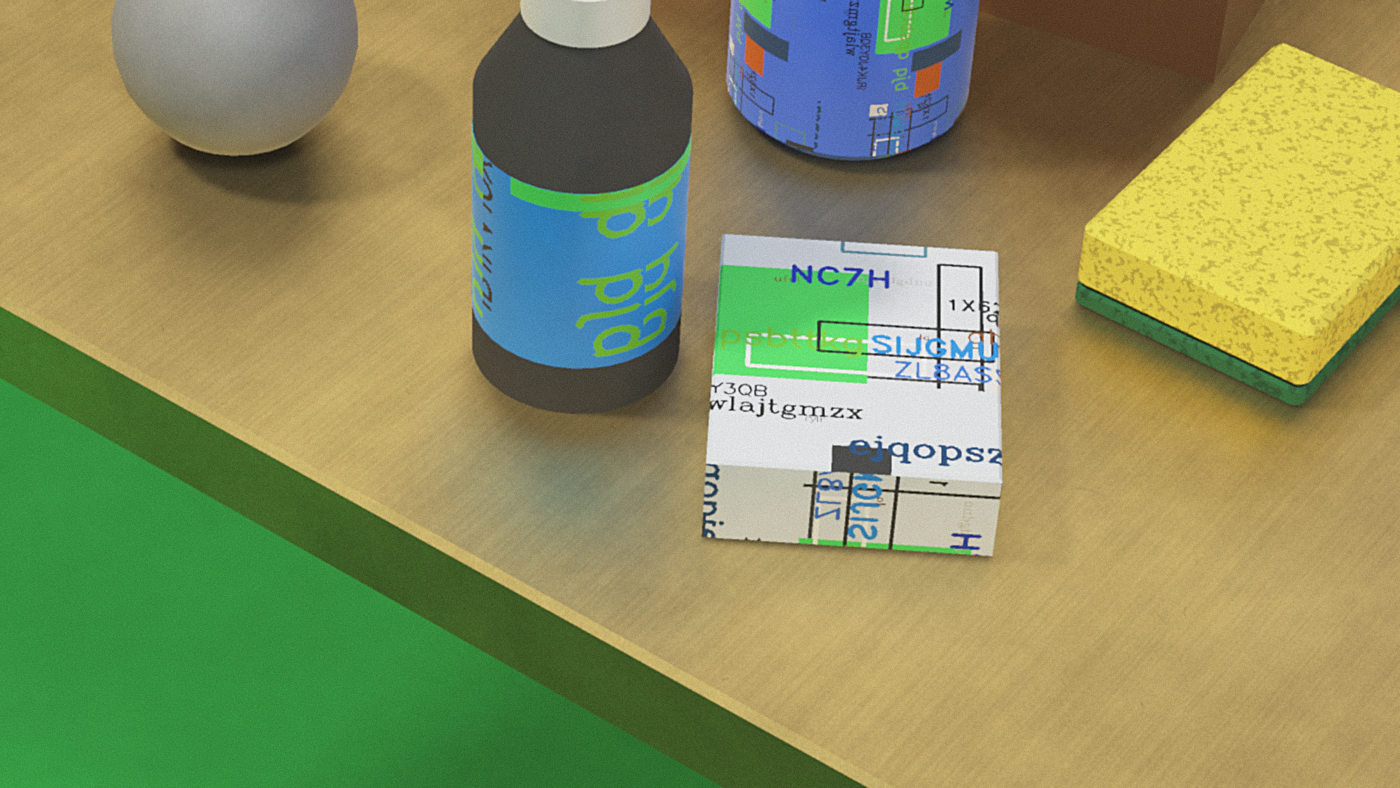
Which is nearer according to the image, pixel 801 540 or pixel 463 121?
pixel 801 540

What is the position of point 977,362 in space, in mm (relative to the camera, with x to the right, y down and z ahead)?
(67, -8, 870)

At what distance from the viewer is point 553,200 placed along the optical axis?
84.4cm

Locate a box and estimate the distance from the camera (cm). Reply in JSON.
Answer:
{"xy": [855, 396], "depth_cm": 85.9}

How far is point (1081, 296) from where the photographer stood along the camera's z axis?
0.924m

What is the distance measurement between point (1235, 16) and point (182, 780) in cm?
83.5

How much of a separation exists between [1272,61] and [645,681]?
0.263 metres

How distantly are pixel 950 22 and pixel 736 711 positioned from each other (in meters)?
0.217

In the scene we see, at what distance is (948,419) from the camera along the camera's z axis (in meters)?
0.854

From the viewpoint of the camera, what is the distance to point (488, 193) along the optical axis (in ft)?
2.809

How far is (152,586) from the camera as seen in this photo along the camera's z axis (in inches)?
69.85

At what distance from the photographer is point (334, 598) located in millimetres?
1774

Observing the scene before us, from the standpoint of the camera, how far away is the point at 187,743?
1698 mm

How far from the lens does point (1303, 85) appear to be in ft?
3.145

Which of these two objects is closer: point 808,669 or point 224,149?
point 808,669

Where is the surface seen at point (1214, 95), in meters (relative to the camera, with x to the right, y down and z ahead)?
(0.142, -0.082, 0.997)

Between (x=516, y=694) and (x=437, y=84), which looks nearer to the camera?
(x=437, y=84)

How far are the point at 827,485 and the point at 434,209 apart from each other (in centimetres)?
15.8
